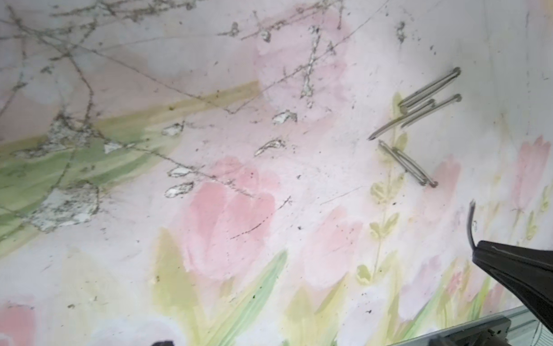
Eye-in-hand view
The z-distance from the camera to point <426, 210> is 28.8 cm.
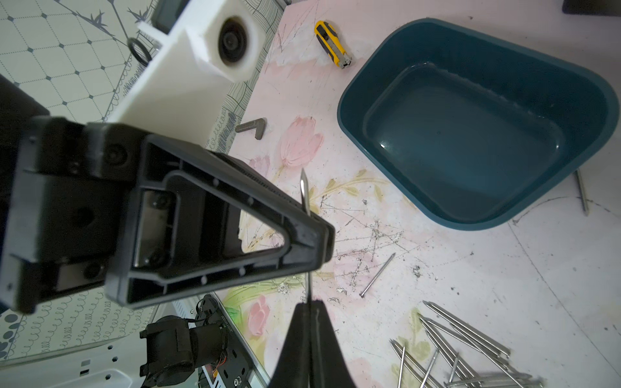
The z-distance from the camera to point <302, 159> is 43.4 cm.
